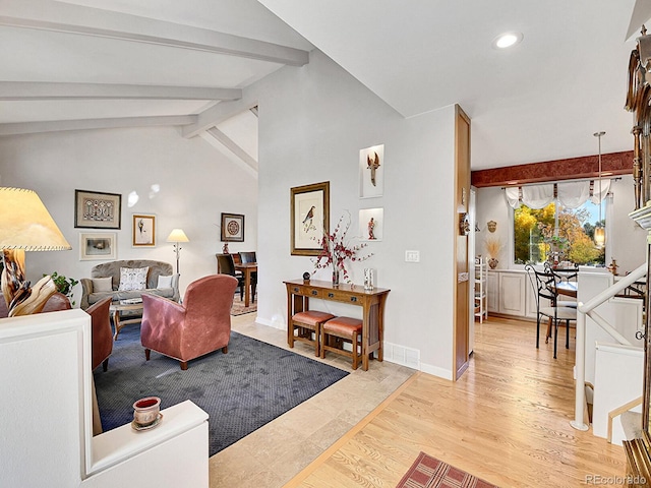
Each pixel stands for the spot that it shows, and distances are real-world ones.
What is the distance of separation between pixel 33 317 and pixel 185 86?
4.56 metres

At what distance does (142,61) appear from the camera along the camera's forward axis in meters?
3.58

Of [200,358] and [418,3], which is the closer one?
[418,3]

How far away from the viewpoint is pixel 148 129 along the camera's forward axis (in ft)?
19.9

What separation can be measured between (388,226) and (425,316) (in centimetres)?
104

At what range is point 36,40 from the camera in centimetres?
282

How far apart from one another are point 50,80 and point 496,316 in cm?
748

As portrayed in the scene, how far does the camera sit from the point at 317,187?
4.01 meters

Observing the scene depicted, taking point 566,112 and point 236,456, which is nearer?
point 236,456

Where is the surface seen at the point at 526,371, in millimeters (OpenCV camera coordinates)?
(2076, 1319, 3107)

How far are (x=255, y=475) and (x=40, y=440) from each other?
115 cm

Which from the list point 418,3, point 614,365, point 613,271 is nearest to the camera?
point 418,3

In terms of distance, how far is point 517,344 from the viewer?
3986 mm

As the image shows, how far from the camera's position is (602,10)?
1657 mm

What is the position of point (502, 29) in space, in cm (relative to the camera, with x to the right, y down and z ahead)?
(106, -128, 180)

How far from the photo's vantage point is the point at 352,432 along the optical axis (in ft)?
6.89

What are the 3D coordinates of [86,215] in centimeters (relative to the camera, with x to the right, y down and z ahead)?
(-421, -51, 530)

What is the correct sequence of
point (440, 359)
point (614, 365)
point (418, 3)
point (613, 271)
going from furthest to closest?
point (613, 271)
point (440, 359)
point (614, 365)
point (418, 3)

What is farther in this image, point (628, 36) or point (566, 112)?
point (566, 112)

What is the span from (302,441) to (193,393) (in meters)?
1.16

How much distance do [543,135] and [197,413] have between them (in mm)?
4532

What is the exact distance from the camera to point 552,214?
523cm

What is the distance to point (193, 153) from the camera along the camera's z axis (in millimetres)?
6773
